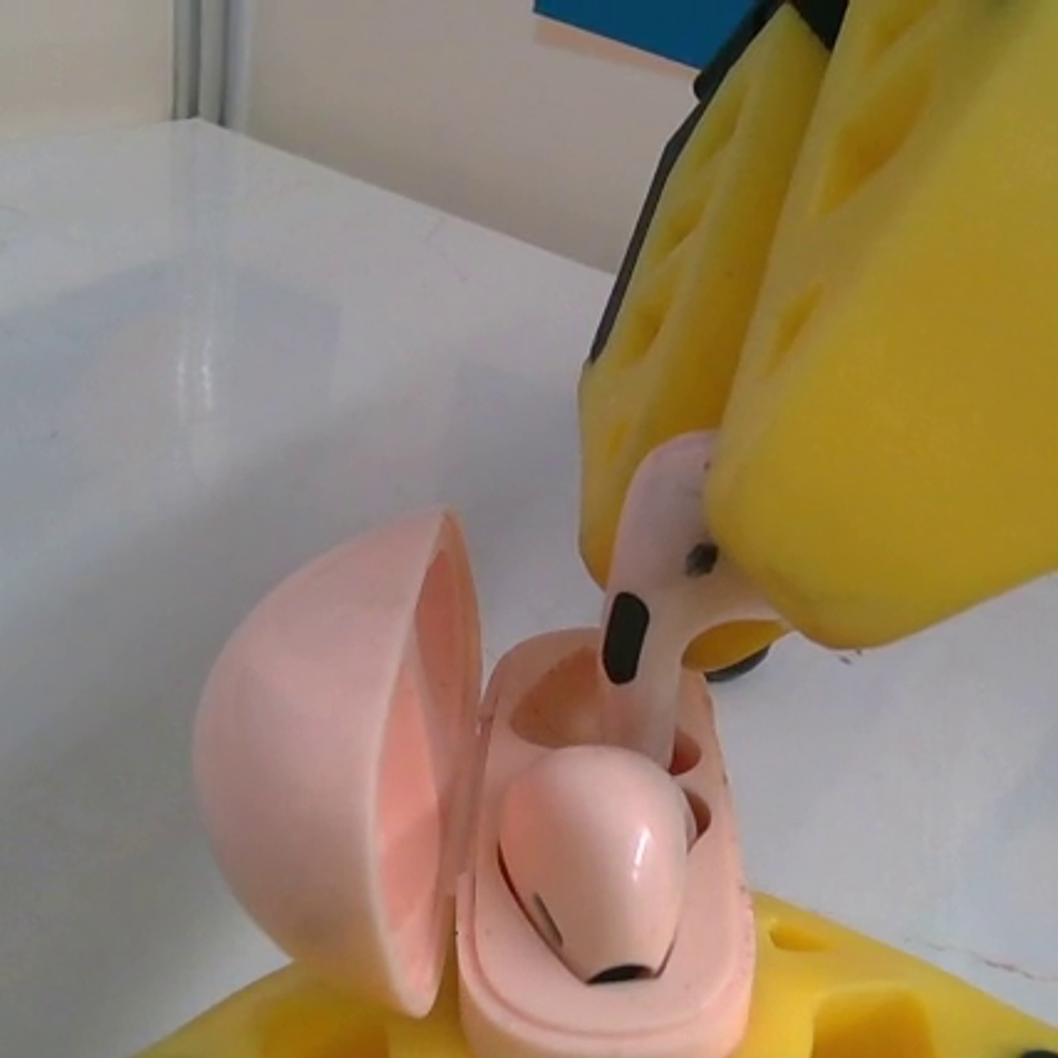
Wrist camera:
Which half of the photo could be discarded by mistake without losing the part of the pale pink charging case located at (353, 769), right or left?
Right.
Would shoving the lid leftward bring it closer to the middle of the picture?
No.
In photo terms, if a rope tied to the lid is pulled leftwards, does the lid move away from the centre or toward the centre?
Away from the centre.
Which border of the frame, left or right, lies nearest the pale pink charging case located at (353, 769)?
Left.
